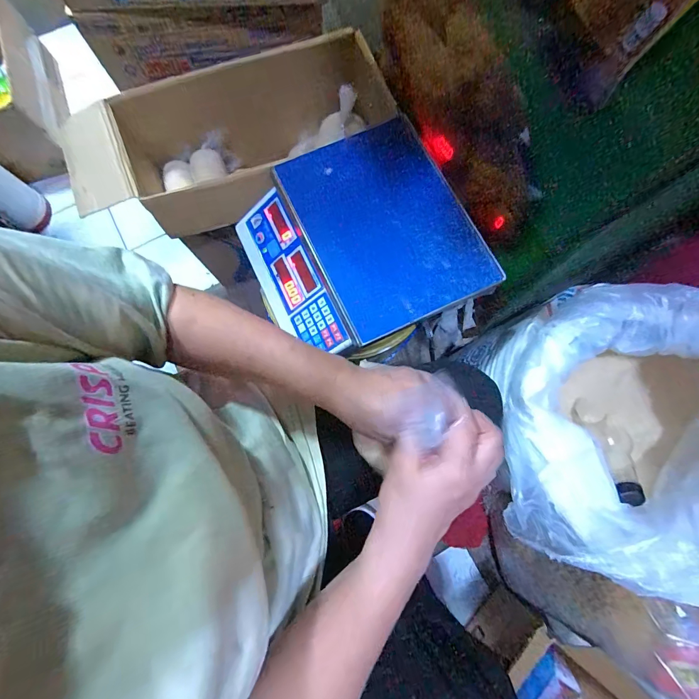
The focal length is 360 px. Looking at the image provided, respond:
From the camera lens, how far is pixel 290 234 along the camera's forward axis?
54.8 cm

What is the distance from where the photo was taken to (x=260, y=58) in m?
0.594

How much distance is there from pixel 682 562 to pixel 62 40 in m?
1.770

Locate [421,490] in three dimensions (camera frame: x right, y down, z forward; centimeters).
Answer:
(5.3, 10.5, 26.8)

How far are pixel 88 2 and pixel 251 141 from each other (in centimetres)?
27.5

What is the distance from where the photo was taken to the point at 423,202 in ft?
1.695

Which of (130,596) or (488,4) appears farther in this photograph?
(488,4)

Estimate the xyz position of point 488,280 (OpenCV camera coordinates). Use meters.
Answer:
(0.189, -0.094, 0.493)

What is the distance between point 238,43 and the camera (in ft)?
1.980

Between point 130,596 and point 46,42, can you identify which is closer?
point 130,596

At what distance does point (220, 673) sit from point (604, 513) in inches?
17.55

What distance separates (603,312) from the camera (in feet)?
1.538

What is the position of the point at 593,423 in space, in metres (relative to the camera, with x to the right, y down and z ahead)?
(0.398, 0.122, 0.590)

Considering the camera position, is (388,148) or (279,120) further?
(279,120)

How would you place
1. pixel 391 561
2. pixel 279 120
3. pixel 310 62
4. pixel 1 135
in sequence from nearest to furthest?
pixel 391 561
pixel 310 62
pixel 279 120
pixel 1 135

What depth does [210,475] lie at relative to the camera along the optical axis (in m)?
0.222

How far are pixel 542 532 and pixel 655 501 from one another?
0.150 meters

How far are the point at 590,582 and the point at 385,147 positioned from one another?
672 millimetres

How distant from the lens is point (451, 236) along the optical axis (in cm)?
50.8

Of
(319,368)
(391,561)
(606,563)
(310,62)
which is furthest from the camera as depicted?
(310,62)

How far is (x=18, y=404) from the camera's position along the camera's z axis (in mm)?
163

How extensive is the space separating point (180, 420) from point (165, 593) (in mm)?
91

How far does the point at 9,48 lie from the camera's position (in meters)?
1.054
